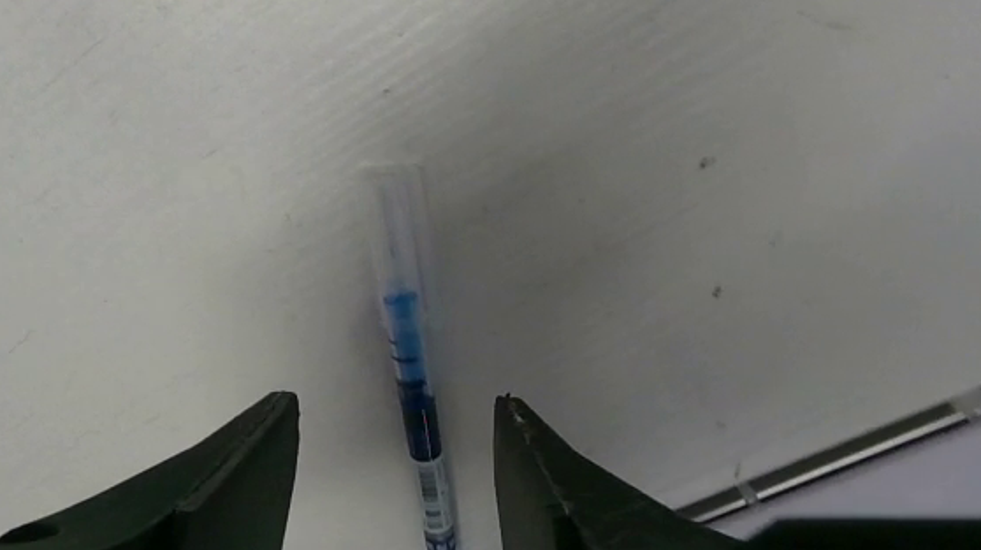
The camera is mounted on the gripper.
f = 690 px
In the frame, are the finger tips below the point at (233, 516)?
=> no
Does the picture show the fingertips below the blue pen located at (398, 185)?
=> yes
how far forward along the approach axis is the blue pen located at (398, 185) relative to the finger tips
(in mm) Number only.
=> 48
